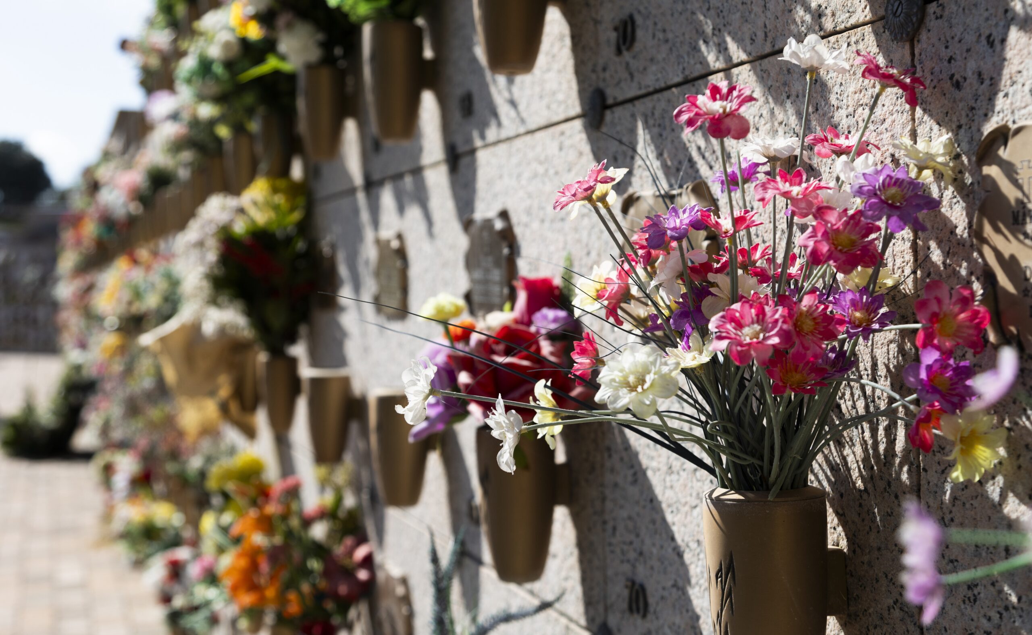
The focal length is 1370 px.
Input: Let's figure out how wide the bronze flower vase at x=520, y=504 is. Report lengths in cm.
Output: 8.8 centimetres
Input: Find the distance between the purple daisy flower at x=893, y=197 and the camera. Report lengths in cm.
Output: 84.9 centimetres
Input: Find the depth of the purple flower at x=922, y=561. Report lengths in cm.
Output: 67.0 centimetres
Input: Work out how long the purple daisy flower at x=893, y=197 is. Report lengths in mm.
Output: 55 millimetres
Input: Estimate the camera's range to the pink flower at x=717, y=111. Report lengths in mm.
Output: 917 millimetres
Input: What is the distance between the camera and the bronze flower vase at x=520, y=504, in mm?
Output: 1386 millimetres
